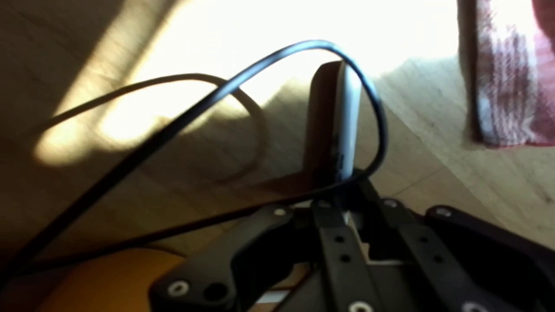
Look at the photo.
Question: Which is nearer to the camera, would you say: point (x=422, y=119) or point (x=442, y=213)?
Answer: Point (x=442, y=213)

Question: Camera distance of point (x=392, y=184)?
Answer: 17.1 cm

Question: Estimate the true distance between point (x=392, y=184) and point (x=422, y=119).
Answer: 3.8 cm

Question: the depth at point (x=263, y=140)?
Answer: 16.2 cm

